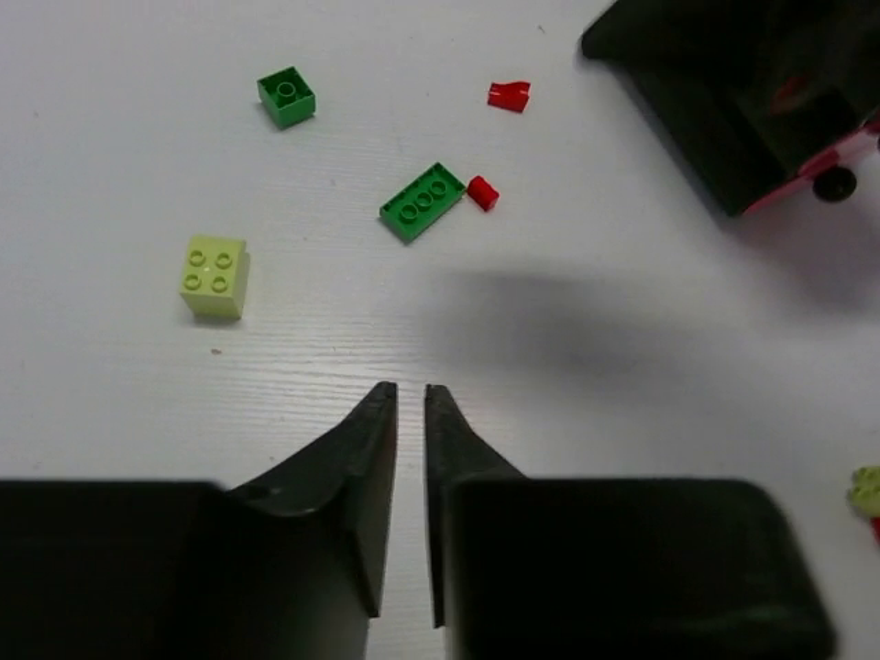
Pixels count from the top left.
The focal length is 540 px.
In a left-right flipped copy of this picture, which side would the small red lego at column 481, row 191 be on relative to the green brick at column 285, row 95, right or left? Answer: Left.
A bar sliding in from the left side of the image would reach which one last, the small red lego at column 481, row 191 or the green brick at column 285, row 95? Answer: The small red lego.
